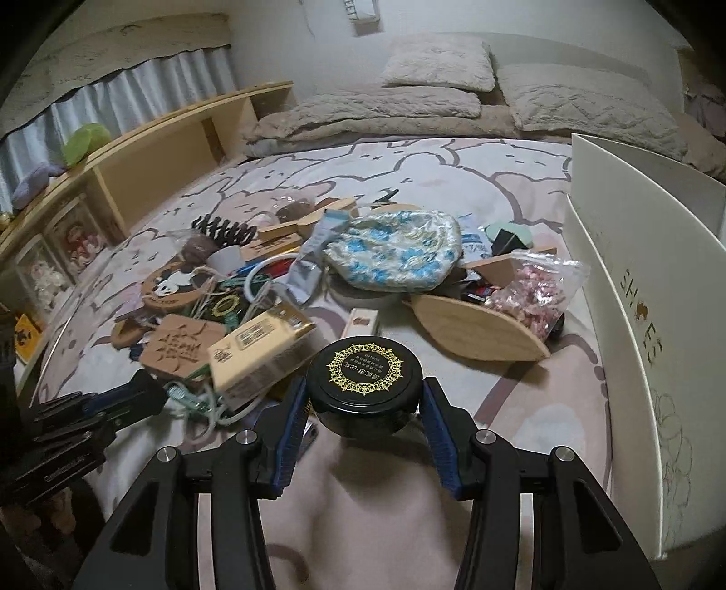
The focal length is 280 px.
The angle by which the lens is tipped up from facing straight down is 51 degrees.
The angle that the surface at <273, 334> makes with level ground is 5 degrees.
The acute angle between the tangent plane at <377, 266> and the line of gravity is 90 degrees.
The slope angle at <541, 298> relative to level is 21 degrees.
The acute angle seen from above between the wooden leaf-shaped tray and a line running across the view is 41 degrees.
